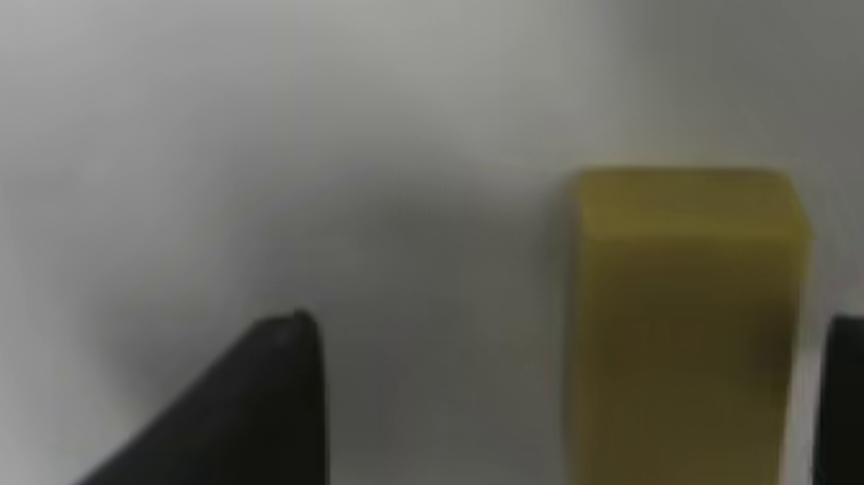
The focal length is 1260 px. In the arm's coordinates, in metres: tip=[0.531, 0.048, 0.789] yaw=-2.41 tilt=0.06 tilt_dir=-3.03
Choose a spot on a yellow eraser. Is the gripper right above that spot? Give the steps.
Yellow eraser: pixel (687, 251)
Where the gripper would land: (564, 392)
Offset right in the image: about 0.011 m
Offset up in the image: about 0.015 m
Image right, in the arm's axes = (cos(yaw), sin(yaw)) = (cos(-2.41), sin(-2.41)) = (-0.744, -0.668)
Image up, in the arm's axes = (-sin(yaw), cos(yaw)) = (0.668, -0.744)
Move = offset right * image right + offset up * image up = 0.011 * (-0.744, -0.668) + 0.015 * (0.668, -0.744) = (0.002, -0.019) m
Goal = tip + move = (0.531, 0.048) + (0.002, -0.019) = (0.533, 0.029) m
Length of the move = sqrt(0.002^2 + (-0.019)^2) = 0.019 m
Lined up (within 0.02 m)? 0.019 < 0.02, so yes
